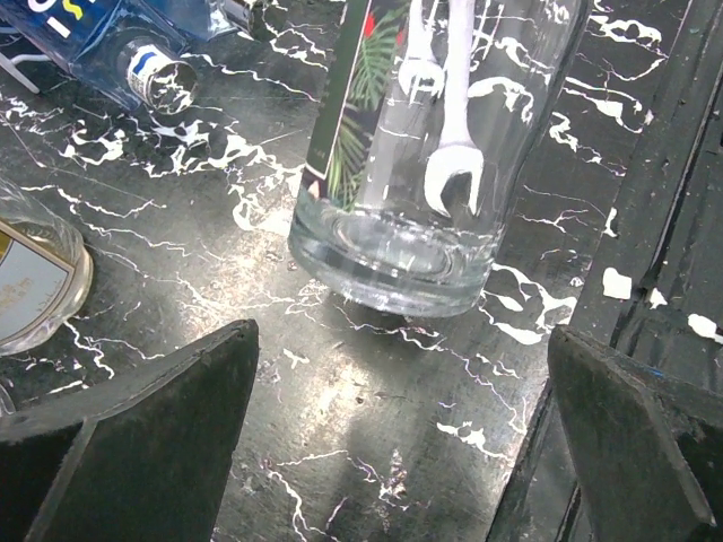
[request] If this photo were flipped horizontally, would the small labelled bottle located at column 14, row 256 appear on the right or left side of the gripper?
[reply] right
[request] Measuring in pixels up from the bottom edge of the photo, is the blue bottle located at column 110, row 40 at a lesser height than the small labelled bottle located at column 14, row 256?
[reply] no
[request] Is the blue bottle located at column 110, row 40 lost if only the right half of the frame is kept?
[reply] yes
